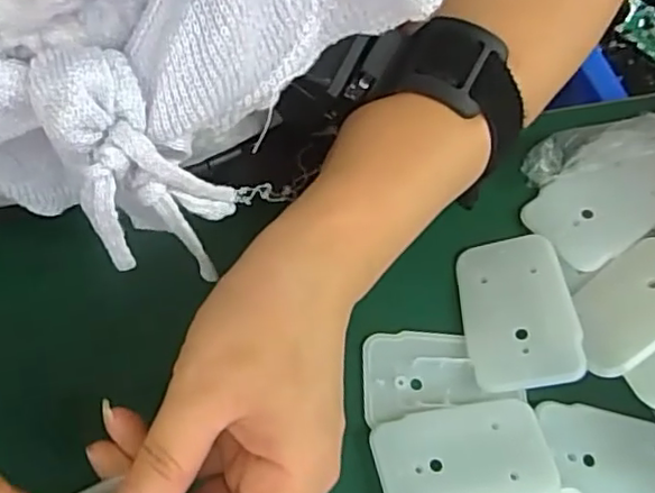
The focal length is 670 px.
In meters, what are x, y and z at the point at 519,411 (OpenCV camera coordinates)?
(0.078, 0.069, 0.285)

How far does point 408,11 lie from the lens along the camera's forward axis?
0.635ft

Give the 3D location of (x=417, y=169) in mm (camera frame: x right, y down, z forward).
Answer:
(30, -27, 245)

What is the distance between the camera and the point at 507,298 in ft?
1.003

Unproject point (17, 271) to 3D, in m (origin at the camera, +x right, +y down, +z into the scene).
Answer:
(-0.146, 0.012, 0.300)

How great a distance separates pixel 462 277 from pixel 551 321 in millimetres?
43

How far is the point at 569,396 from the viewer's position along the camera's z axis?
0.963 feet

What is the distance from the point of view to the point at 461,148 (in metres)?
0.257

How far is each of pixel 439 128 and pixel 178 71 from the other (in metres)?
0.114

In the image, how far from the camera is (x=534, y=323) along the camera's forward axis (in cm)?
29.5

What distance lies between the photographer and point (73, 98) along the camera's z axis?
0.522 ft

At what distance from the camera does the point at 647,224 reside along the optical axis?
323mm

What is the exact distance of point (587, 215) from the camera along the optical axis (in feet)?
1.066

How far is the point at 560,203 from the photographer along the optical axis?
0.331 metres

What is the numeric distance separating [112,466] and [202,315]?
6.6 cm
